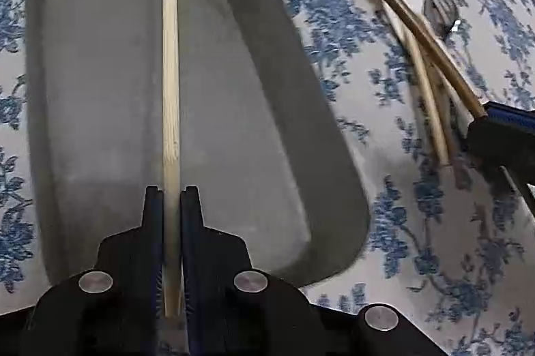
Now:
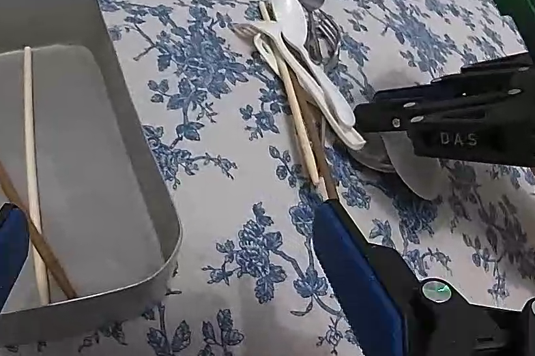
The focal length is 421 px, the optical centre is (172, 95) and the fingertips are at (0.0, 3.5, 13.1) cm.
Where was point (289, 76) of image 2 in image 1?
[418, 48]
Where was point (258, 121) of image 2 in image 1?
[386, 89]
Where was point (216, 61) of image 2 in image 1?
[343, 15]
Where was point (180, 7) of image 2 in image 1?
out of view
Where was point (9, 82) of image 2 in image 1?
[123, 8]
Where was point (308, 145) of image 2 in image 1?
[435, 123]
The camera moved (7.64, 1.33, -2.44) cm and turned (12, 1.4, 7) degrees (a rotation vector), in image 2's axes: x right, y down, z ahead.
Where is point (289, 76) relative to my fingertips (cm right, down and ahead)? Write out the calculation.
In image 1: (418, 48)
Lens distortion: too large to triangulate
Depth by eye ≈ 28.2 cm
Right of the camera ≈ 8.1 cm
Down from the camera ≈ -1.4 cm
Offset = (right, down, depth) - fingertips = (8.1, -1.4, 28.2) - (0.0, 3.5, 13.1) = (8.1, -4.9, 15.1) cm
Would the fingertips close on that exact spot? no
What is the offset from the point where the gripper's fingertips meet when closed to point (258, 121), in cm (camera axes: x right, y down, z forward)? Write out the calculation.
In image 1: (386, 89)
Lens distortion: too large to triangulate
Depth by eye ≈ 27.1 cm
Right of the camera ≈ 5.7 cm
Down from the camera ≈ 1.7 cm
Offset = (right, down, depth) - fingertips = (5.7, 1.7, 27.1) - (0.0, 3.5, 13.1) = (5.7, -1.8, 14.0) cm
Would the fingertips close on that exact spot? no
